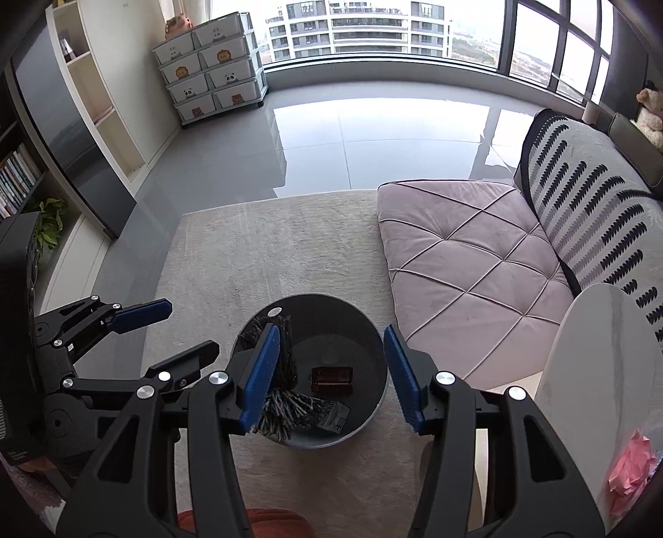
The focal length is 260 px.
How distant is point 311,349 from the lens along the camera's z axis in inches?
21.43

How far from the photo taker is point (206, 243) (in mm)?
825

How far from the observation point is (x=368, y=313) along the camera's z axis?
0.643 m

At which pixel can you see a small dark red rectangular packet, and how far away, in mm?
(332,377), 493 mm

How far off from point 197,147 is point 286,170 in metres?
0.759

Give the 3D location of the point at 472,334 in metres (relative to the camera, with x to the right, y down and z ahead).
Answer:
(0.307, 0.147, 0.481)

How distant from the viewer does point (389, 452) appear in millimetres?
454

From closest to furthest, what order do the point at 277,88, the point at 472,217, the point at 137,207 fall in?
the point at 472,217 < the point at 137,207 < the point at 277,88

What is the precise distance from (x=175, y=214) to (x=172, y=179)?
1.098ft

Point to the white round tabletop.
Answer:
(589, 373)

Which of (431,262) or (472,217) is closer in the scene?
(431,262)

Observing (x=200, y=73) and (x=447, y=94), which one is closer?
(x=200, y=73)

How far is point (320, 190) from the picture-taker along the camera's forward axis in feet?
3.047

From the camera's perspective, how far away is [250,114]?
4.731 feet

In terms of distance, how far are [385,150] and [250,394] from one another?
1155mm

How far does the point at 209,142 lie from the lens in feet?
4.231

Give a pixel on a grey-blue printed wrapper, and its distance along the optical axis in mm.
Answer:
(338, 422), 421 mm

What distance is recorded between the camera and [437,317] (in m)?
0.516

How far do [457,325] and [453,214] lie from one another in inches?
12.93

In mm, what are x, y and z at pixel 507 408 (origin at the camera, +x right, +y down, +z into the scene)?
(62, 50, 63)
